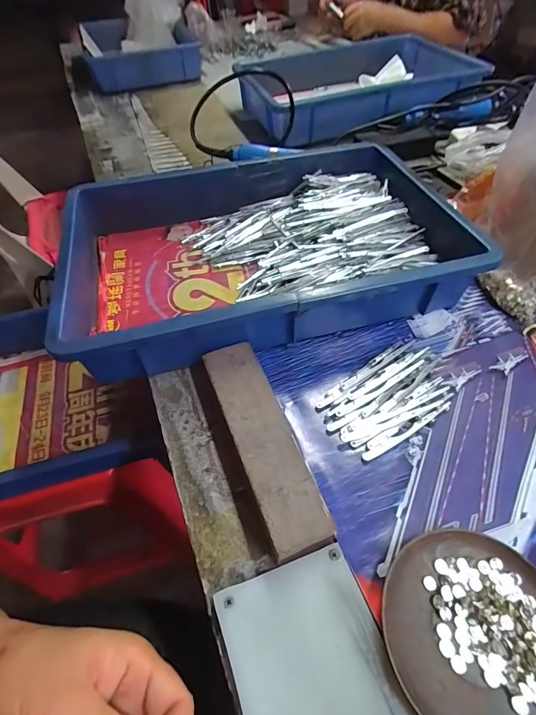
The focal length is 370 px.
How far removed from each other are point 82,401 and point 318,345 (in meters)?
0.385

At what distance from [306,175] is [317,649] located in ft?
1.706

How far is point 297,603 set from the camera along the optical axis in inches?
9.69

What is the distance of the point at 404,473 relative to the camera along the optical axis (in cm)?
30.5

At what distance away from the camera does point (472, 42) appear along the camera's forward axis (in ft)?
4.039

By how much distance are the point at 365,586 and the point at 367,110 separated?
2.368ft

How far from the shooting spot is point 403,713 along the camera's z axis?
0.213 metres

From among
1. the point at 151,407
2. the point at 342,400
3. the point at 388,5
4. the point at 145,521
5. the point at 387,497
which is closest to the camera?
the point at 387,497

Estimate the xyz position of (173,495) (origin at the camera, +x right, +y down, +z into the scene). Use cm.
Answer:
(-17.2, 25.0, 66.3)

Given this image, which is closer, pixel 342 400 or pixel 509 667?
pixel 509 667

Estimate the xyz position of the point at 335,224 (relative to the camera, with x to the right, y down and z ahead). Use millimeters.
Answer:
(82, -164, 447)

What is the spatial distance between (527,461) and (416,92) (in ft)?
2.239

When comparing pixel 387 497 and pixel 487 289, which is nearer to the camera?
pixel 387 497

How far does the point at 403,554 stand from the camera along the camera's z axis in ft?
0.837

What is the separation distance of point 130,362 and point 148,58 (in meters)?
0.952

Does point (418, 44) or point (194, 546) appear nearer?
point (194, 546)

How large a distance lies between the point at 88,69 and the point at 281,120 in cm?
76.7

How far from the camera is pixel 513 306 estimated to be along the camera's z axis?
408 millimetres

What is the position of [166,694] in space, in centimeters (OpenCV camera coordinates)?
(-5.6, 18.7, 20.6)

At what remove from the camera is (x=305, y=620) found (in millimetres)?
241

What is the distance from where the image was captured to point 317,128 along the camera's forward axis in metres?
0.643

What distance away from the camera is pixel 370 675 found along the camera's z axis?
223mm

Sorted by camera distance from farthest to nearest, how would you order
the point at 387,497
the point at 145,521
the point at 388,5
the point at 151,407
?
the point at 388,5
the point at 145,521
the point at 151,407
the point at 387,497
